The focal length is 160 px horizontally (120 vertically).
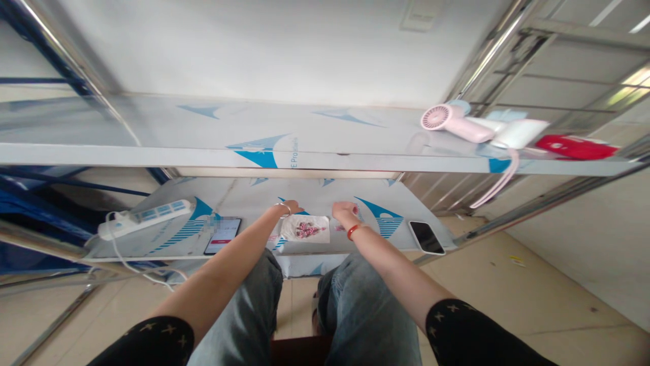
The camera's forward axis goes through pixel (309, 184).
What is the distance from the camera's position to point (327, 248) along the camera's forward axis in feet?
1.737

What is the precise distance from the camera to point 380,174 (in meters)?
0.909

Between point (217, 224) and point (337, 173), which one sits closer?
point (217, 224)

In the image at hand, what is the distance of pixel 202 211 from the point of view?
624mm

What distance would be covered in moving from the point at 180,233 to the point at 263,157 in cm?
56.3

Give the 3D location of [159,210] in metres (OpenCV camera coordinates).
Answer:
(-0.536, 0.123, 0.578)

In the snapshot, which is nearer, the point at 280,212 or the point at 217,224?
the point at 280,212

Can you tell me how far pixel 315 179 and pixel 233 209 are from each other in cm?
42.9

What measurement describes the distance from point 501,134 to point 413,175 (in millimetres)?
700

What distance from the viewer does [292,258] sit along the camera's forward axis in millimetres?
903

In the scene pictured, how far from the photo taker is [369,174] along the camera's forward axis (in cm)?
93.3

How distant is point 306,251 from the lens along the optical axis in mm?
518

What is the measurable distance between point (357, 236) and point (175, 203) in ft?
2.219

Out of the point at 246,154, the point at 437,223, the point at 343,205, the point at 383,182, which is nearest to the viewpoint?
the point at 246,154

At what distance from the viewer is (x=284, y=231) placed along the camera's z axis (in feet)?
1.876

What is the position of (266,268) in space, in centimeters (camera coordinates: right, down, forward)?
(-8.6, 21.8, 31.4)

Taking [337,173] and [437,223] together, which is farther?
[337,173]

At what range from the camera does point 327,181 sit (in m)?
0.860

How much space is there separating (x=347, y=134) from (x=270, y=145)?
0.191m

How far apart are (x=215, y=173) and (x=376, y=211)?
0.797 m

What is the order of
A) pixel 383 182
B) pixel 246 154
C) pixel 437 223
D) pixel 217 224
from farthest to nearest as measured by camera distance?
pixel 383 182 > pixel 437 223 > pixel 217 224 > pixel 246 154

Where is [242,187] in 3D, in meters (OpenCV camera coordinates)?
(-0.323, 0.020, 0.776)

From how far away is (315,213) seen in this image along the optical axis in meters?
0.660
